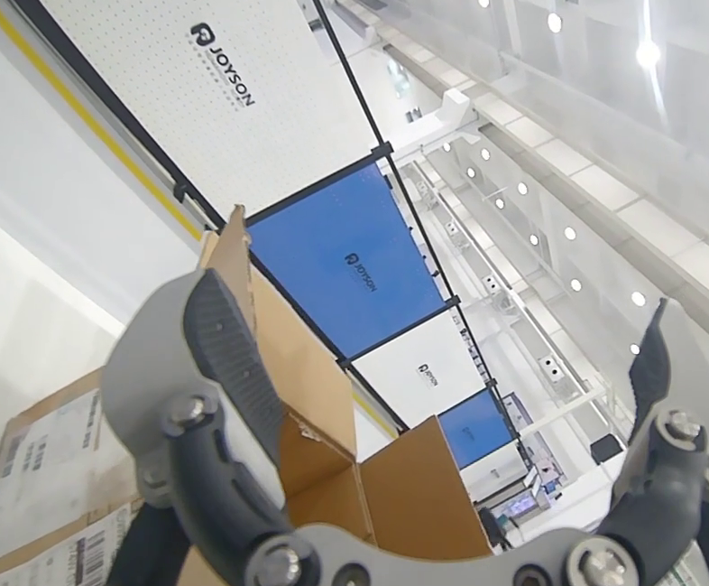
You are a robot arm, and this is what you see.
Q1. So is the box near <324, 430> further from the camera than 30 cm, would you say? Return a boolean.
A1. True

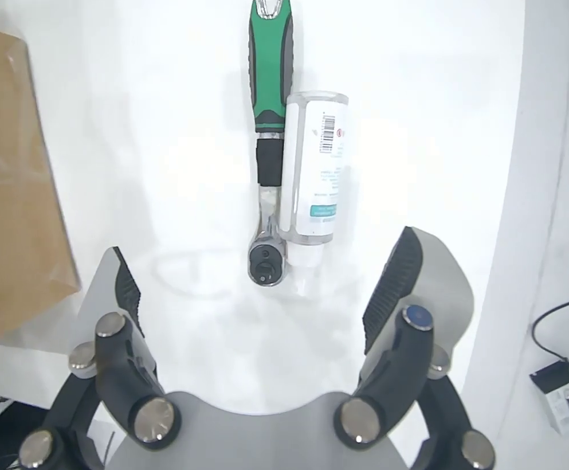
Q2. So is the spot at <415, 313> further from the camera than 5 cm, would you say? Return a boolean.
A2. True

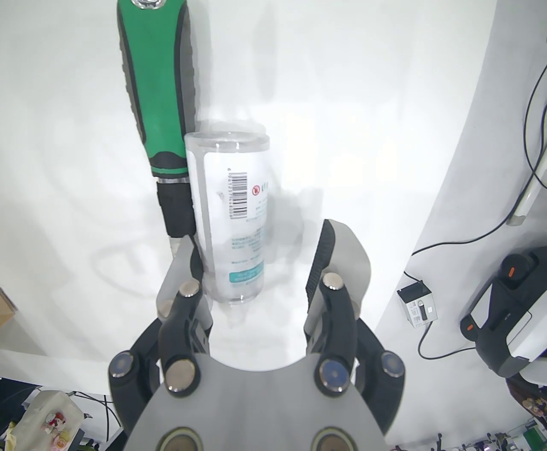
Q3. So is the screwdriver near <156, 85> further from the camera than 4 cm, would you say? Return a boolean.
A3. True

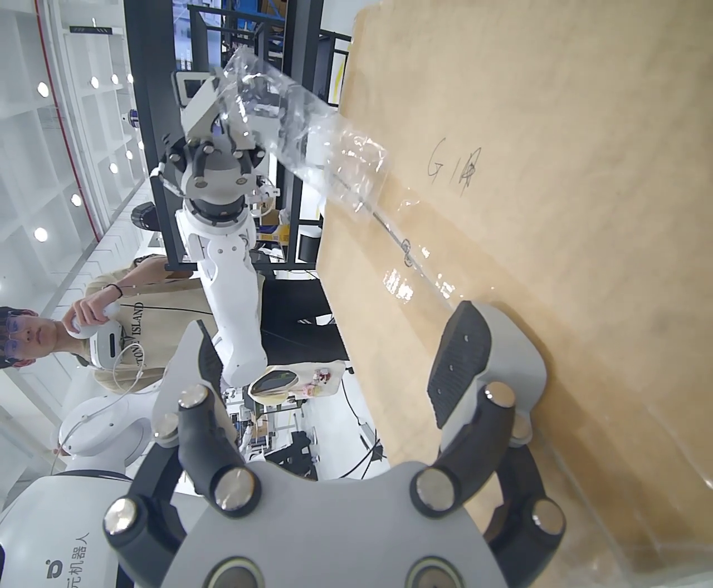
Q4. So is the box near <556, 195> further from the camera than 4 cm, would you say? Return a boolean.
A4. True

